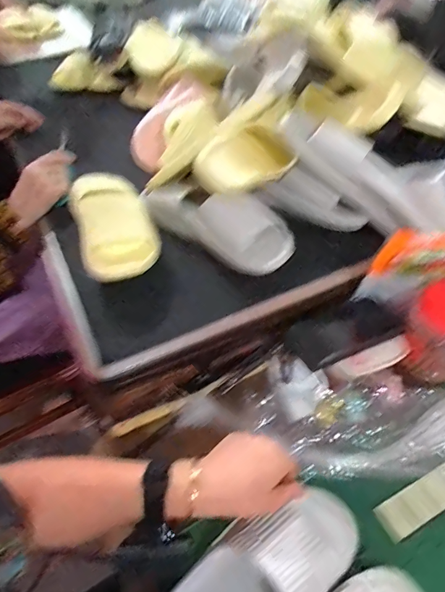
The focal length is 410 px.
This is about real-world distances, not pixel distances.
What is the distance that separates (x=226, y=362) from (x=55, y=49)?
5.129 feet

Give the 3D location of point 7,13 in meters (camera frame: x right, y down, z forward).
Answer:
(-0.721, -0.951, 1.338)

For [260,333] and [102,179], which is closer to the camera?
[260,333]

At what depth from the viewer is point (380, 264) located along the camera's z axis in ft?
1.858

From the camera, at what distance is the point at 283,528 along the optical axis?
0.440 metres

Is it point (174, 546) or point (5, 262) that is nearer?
point (174, 546)

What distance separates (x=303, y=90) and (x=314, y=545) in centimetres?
69.6

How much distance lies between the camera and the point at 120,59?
1044 mm

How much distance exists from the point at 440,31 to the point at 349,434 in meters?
1.216

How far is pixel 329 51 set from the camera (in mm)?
693

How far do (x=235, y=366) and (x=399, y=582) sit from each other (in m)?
0.307

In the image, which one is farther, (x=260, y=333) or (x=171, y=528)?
(x=260, y=333)

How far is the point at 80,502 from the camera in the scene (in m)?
0.431

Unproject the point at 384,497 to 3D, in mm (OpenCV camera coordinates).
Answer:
(194, 242, 510)

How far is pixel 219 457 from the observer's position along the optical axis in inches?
17.43

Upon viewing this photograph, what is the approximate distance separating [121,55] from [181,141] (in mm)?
567

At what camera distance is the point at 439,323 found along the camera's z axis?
0.570 m

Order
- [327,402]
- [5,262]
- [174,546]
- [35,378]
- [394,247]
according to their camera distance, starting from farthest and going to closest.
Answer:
[35,378] > [5,262] > [327,402] > [394,247] > [174,546]

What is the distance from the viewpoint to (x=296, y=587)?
1.359ft

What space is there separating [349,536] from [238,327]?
0.891ft

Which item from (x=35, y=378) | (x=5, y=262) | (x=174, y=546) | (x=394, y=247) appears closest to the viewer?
(x=174, y=546)

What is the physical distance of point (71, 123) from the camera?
938mm

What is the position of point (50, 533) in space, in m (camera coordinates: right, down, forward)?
(-0.170, 0.235, 0.416)
